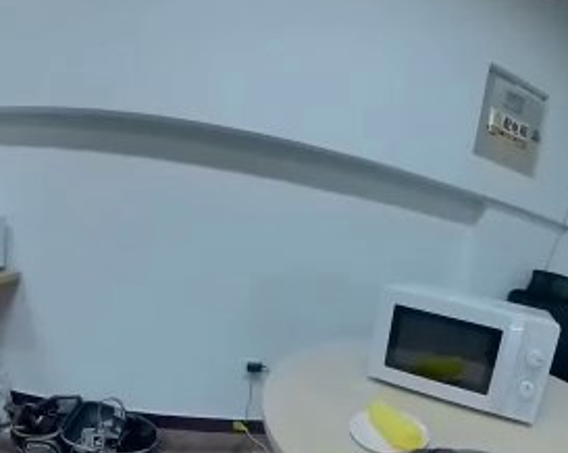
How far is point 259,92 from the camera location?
1.44m

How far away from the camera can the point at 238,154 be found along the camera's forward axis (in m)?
1.58

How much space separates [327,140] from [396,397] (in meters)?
1.12

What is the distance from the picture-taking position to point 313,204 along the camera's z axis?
1.58 metres

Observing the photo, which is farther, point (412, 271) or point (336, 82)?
point (412, 271)

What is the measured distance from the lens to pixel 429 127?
56.22 inches

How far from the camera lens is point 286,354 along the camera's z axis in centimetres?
155.5

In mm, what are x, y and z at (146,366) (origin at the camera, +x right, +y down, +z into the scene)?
(-728, 652, 1560)

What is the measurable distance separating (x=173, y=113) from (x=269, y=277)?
32.95 inches

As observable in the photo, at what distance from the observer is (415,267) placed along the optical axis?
61.58 inches

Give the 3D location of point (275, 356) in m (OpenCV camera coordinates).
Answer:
(-0.071, 0.643, 1.556)

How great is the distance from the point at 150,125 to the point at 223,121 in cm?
40.2

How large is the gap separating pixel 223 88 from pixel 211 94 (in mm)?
58

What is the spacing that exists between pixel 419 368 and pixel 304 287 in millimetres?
950

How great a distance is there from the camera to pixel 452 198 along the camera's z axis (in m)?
1.56

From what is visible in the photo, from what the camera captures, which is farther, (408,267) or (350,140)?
(408,267)

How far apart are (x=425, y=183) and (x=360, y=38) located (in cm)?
79.2

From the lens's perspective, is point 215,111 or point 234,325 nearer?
point 215,111

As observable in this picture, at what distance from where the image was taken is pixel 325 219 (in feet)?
5.17

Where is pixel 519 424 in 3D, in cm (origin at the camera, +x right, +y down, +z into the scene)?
(49.0, 43.9, 46.2)

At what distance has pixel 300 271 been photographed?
1.57 metres
